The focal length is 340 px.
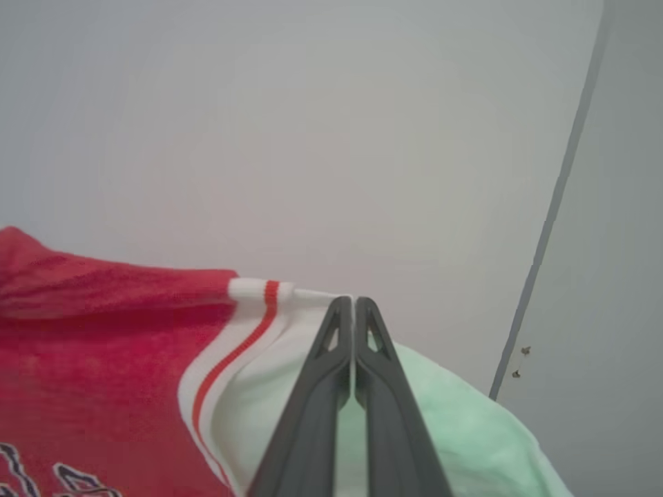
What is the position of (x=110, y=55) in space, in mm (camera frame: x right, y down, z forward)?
(-202, -176, 317)

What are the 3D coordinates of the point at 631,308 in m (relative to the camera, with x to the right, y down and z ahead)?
(0.360, 0.072, 0.388)

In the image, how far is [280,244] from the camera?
0.38 metres

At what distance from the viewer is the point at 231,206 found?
376mm

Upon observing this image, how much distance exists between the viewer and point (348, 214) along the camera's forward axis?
378 mm

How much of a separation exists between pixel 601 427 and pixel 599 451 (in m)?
0.04

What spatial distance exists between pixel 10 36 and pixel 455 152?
45.2 cm

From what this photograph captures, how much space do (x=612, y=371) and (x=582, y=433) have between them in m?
0.09

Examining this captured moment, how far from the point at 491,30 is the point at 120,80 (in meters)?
0.38

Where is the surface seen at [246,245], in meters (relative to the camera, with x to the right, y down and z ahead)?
(-0.093, -0.003, 0.387)

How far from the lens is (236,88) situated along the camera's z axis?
338 mm

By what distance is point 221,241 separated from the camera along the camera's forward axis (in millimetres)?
388

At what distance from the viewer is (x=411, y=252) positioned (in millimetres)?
382

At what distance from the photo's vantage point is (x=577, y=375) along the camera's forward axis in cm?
39.5

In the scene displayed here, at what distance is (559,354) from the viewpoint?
0.40 metres

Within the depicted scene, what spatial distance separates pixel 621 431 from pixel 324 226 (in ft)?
1.51

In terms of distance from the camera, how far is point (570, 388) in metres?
0.40

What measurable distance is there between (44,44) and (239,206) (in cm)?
22.8
